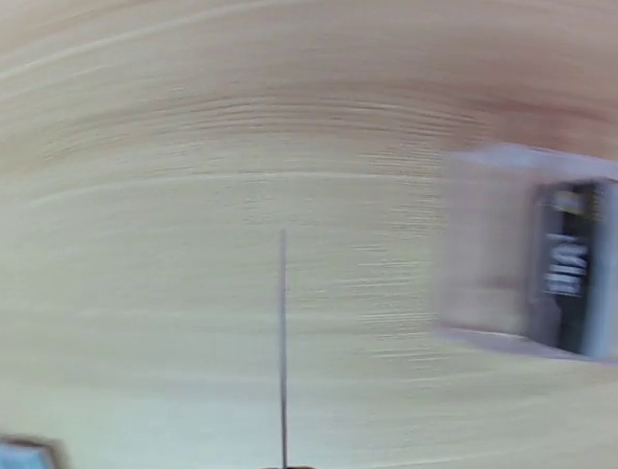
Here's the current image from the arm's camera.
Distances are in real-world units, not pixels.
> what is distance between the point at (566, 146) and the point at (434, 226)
~0.108 metres
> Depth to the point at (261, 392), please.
~0.254 metres
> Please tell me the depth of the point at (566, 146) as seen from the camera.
~0.241 metres
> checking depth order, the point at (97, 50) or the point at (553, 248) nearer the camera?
the point at (553, 248)
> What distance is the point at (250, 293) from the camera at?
~0.258 metres
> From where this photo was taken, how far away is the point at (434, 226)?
~0.248 metres
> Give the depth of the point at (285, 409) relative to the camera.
~0.252 metres
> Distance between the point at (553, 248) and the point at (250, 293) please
~0.172 metres
